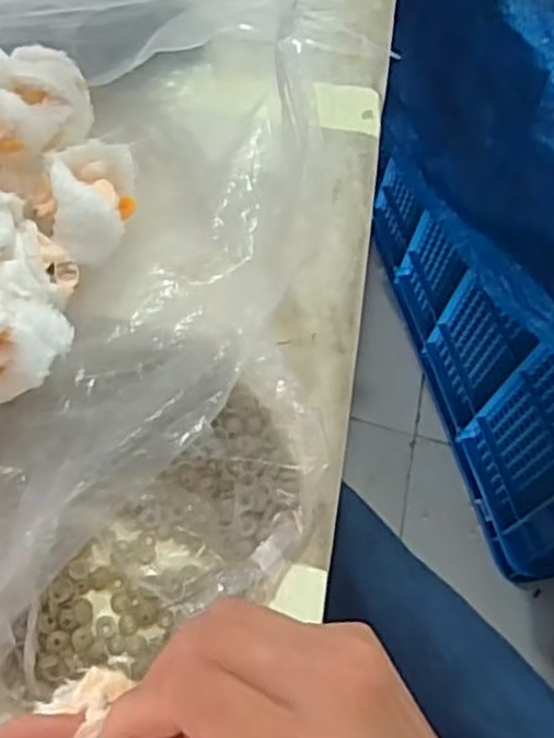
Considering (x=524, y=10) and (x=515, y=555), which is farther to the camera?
(x=515, y=555)

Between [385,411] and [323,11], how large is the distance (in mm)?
752

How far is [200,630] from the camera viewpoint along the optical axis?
0.250m

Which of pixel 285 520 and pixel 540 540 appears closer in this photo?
pixel 285 520

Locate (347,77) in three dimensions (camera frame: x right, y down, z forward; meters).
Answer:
(0.048, -0.200, 0.505)

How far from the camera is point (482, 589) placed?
1073 mm

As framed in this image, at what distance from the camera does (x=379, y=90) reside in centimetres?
50.7

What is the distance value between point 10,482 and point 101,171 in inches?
6.51

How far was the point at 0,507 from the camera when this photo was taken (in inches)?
12.43

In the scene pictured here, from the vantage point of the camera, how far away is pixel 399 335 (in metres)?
1.226

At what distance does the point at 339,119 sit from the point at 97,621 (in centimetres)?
33.5

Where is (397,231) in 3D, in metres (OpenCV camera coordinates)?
(0.194, -0.223, 1.210)

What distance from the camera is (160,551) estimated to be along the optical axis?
0.341 meters

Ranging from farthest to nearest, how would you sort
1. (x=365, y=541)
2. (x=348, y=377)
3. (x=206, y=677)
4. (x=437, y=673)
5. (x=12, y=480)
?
(x=365, y=541)
(x=437, y=673)
(x=348, y=377)
(x=12, y=480)
(x=206, y=677)

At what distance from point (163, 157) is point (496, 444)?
2.376ft

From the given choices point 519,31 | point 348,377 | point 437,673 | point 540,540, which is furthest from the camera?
point 540,540

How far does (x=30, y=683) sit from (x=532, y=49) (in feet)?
2.568

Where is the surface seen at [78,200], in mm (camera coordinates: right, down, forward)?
(-99, -84, 364)

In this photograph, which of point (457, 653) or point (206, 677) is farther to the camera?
point (457, 653)

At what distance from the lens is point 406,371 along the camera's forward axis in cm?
120.9

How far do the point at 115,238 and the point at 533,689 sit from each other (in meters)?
0.383

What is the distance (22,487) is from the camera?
319 mm

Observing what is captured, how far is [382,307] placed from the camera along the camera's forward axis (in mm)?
1245
